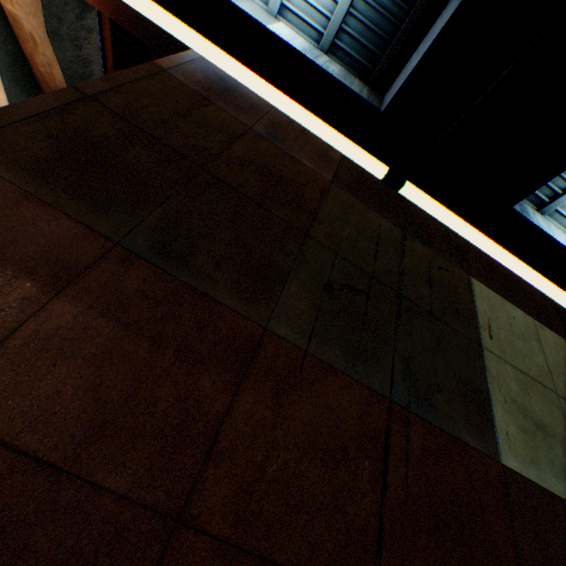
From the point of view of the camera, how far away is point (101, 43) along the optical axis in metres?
10.6

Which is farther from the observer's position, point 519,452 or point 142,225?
point 519,452

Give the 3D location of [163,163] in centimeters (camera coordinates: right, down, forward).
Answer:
(-137, -137, 325)

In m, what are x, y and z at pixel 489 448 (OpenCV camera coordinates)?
(2.28, 1.83, 3.12)

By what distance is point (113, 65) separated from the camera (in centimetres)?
1077

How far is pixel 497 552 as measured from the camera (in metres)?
2.53

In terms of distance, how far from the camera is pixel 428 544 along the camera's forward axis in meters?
2.31

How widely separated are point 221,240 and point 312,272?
44.0 inches

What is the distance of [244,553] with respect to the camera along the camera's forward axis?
1.79m

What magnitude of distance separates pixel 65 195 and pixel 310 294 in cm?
252

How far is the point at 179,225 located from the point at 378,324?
2.52 meters

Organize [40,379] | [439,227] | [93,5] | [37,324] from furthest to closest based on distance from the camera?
[93,5] > [439,227] > [37,324] > [40,379]

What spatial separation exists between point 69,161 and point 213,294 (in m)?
1.90

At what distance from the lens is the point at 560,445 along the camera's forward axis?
3.68 m

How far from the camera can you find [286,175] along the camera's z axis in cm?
420

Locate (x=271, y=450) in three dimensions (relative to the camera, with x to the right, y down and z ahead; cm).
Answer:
(-9, 128, 216)

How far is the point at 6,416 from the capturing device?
165 centimetres

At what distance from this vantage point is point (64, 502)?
61.9 inches

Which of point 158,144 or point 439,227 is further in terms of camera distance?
point 439,227

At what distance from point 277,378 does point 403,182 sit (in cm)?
182

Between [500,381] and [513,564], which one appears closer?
[513,564]

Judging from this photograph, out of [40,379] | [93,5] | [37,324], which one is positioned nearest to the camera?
[40,379]

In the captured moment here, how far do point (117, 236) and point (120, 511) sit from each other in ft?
6.67
